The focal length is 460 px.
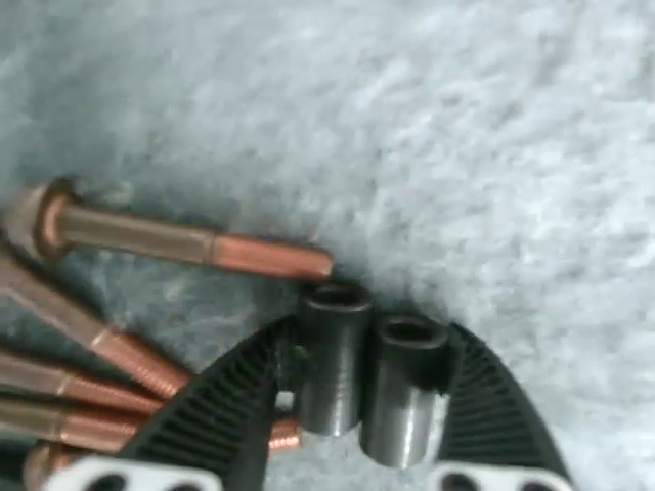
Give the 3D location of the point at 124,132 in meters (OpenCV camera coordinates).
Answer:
(-0.050, -0.026, 0.108)

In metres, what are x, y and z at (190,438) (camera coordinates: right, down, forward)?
(-0.026, 0.034, 0.081)

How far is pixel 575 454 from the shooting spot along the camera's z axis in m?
0.13

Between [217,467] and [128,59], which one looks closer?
[217,467]

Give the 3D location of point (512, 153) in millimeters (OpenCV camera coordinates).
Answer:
(39, -21, 106)

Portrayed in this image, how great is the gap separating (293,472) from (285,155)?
9.2 cm

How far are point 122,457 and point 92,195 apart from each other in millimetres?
65

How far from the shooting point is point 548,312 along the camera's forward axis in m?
0.12

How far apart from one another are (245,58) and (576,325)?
104 mm

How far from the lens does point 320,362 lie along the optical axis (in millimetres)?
102

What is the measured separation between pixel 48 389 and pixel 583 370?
5.45 inches

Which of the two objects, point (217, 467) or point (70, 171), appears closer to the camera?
point (217, 467)

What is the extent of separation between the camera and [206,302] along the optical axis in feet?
0.39

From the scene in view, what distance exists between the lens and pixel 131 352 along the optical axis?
0.12 meters

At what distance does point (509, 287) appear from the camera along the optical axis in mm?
117

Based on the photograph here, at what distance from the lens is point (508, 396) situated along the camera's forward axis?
9.0 cm

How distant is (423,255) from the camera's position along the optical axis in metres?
0.12

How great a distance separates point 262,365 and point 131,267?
4.4 cm

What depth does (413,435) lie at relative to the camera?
0.11 m

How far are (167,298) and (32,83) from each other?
2.28 inches
